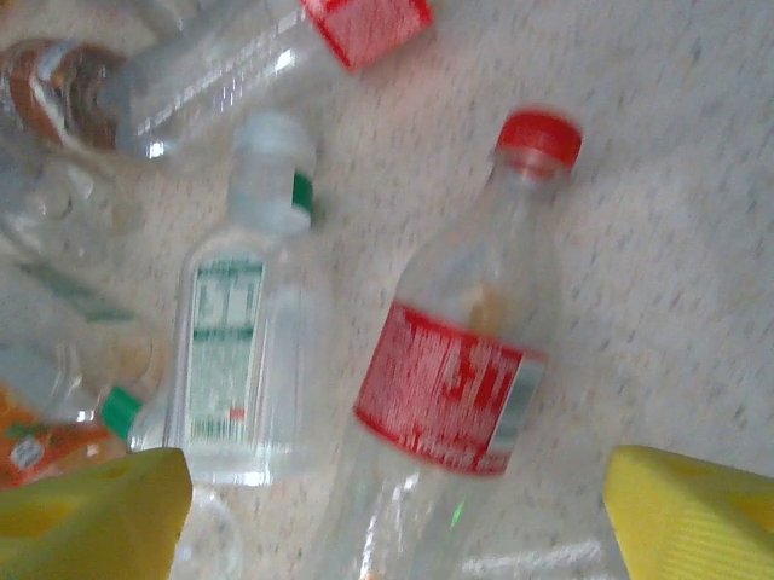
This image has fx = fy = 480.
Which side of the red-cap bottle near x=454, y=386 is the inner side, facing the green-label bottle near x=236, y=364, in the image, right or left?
left
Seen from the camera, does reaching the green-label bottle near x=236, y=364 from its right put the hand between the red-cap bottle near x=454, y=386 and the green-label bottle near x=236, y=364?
yes
